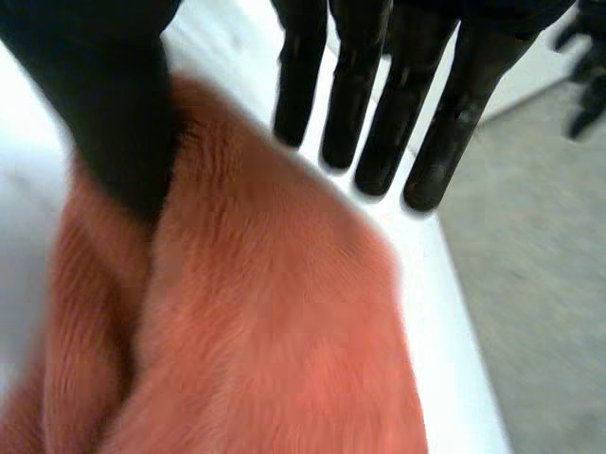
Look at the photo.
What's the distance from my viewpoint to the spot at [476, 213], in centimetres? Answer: 75.0 centimetres.
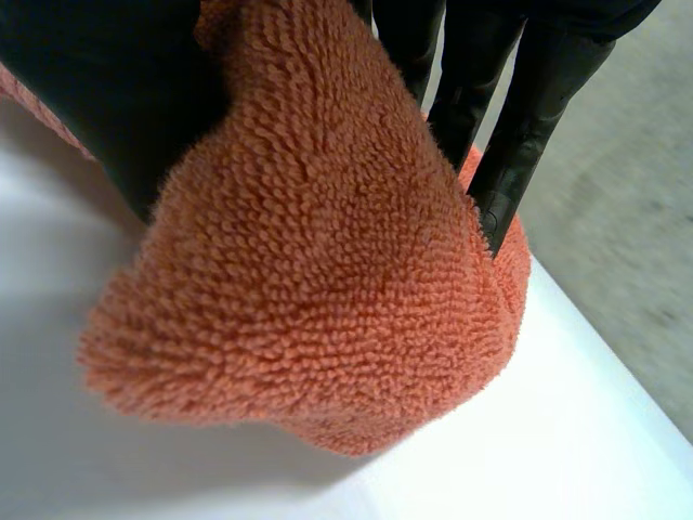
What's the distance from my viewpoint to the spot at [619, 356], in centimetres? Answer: 54.6 centimetres.
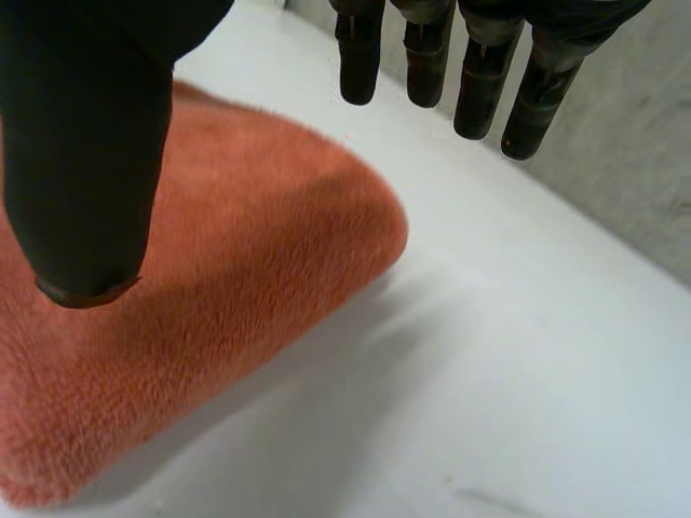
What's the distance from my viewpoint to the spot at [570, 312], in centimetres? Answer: 34.8 centimetres.
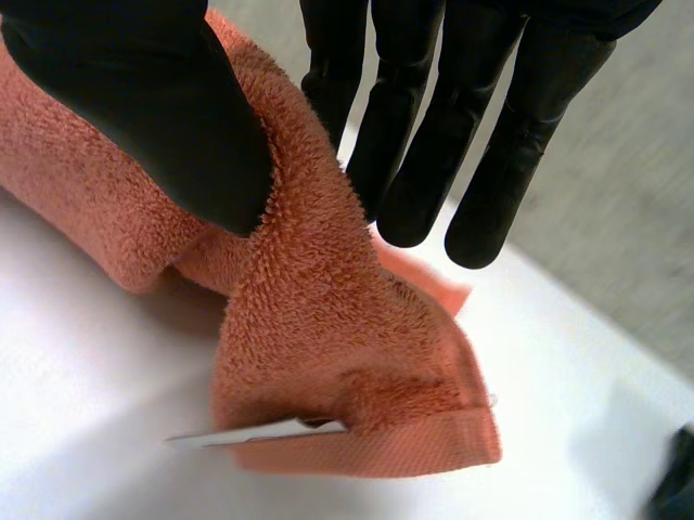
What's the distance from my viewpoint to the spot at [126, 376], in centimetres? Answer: 19.7 centimetres.
